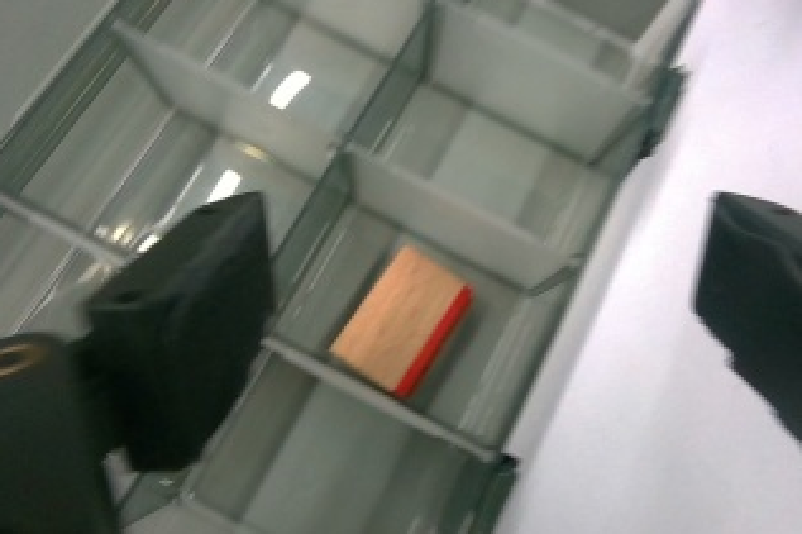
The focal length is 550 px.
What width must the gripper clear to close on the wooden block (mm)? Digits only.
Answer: 24
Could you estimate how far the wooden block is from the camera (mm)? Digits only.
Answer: 147
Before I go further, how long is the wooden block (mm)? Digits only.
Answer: 35
